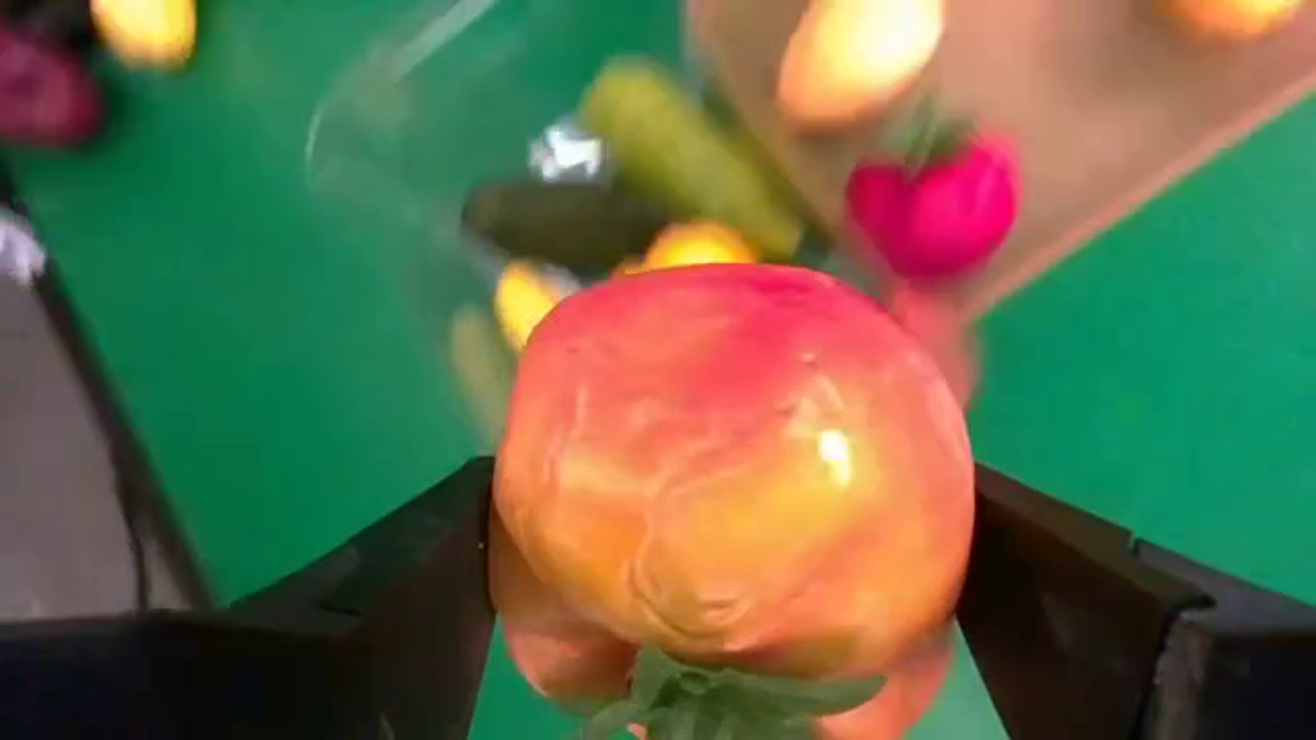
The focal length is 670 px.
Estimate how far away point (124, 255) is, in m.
0.427
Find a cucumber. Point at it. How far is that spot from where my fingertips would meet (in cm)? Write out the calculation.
Where the fingertips would meet: at (734, 484), depth ≈ 10.9 cm
Cucumber: at (679, 157), depth ≈ 29.6 cm
Ahead = object depth − fingertip depth = 29.6 − 10.9 = 18.7 cm
Right of the fingertips ≈ -0.6 cm
Down from the fingertips ≈ -11.3 cm
Total distance = √(ahead² + right² + down²) = √(18.7² + (-0.6)² + (-11.3)²) = 21.9 cm
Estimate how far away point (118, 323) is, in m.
0.422
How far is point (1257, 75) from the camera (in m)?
0.299
